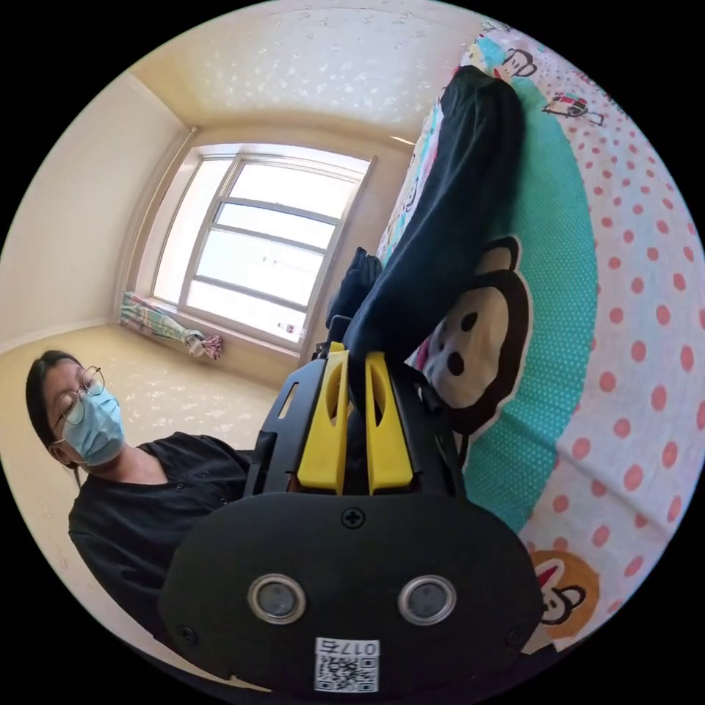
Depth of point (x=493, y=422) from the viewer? approximately 9.7 cm
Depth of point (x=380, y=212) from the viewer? approximately 119.9 cm
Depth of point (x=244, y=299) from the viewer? approximately 151.6 cm
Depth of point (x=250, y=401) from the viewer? approximately 121.6 cm
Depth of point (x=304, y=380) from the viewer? approximately 9.5 cm
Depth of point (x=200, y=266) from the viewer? approximately 142.5 cm
